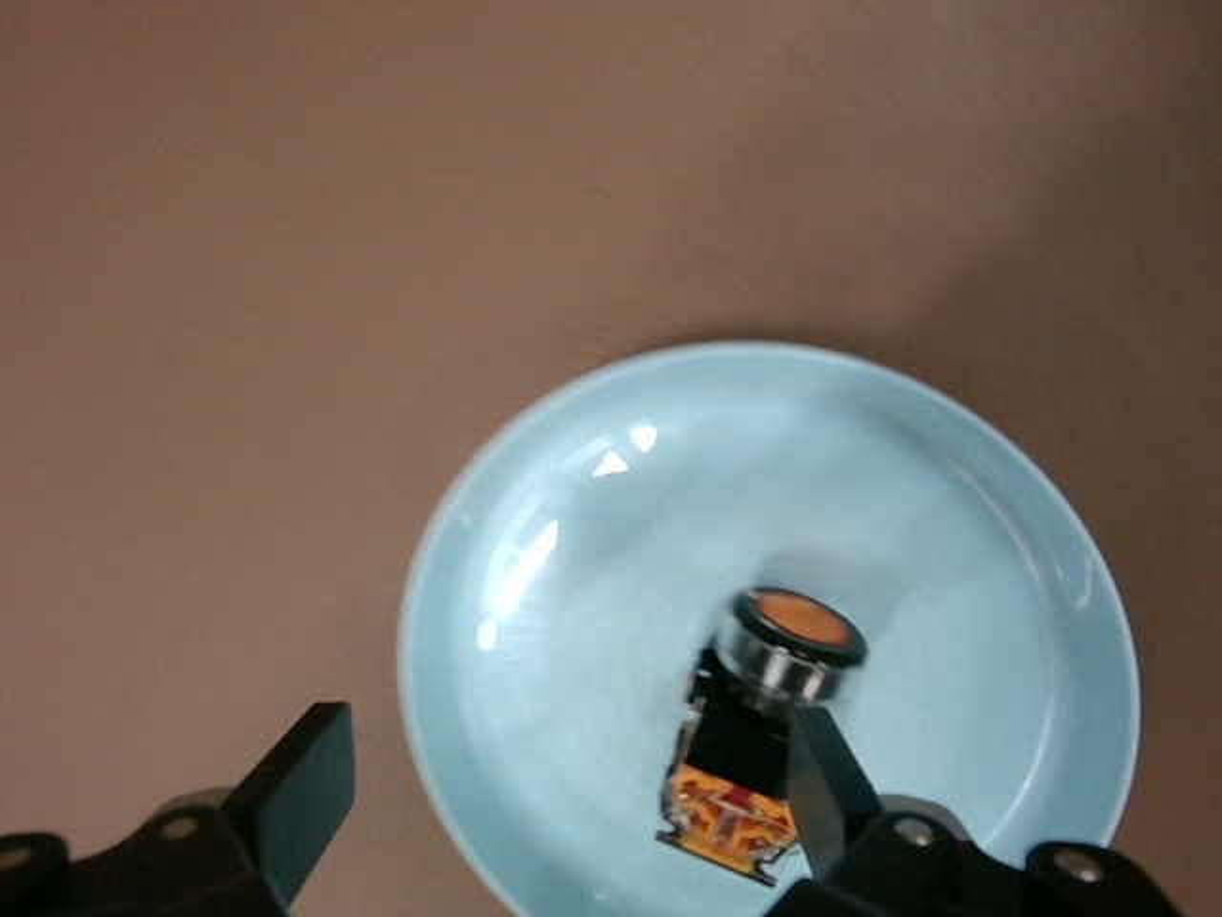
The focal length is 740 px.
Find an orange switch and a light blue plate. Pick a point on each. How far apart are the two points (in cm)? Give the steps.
Orange switch: pixel (760, 726), depth ≈ 18.2 cm
Light blue plate: pixel (571, 574), depth ≈ 20.4 cm
Gap in the image plane ≈ 5.9 cm
Depth gap = 20.4 - 18.2 = 2.2 cm
Total distance = sqrt(gap in the image plane^2 + depth gap^2) = sqrt(5.9^2 + 2.2^2) = 6.3 cm
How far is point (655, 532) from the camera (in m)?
0.20
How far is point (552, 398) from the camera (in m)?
0.19
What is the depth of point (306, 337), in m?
0.22
